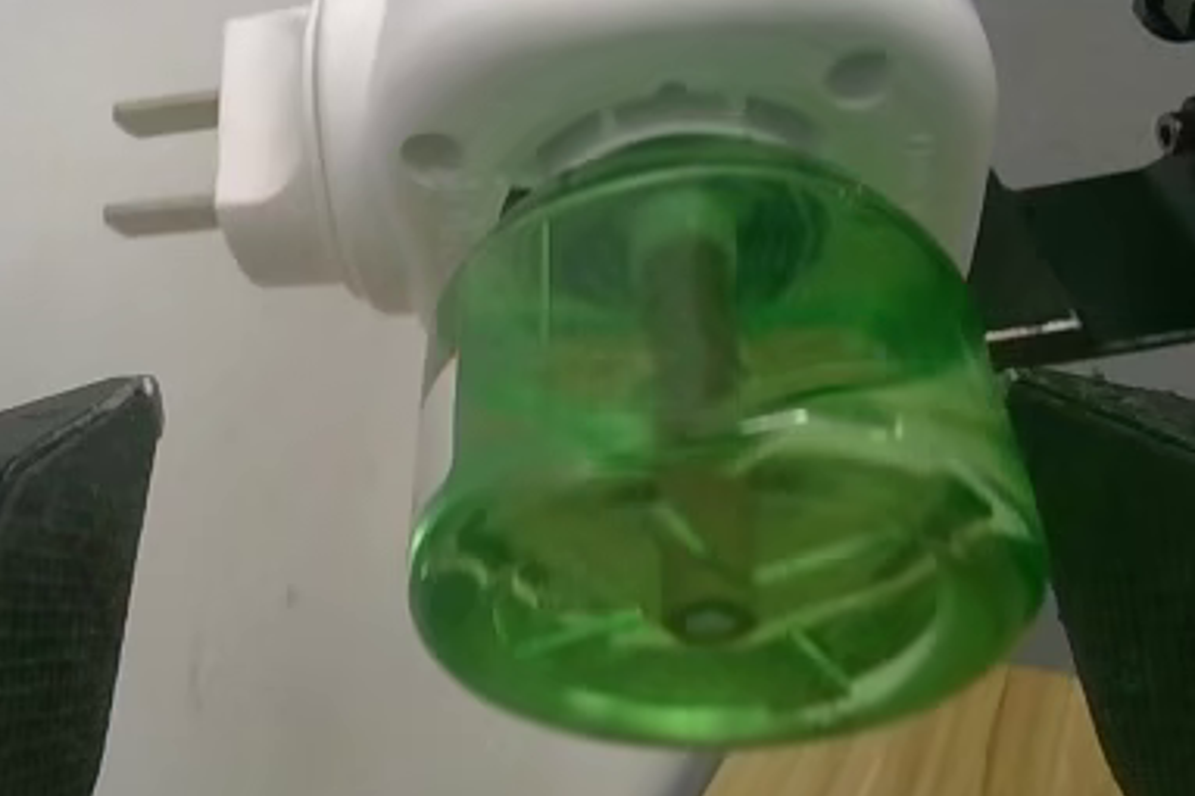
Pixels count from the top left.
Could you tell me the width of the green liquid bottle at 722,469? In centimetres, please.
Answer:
4 centimetres
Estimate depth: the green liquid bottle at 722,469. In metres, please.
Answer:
0.08 metres
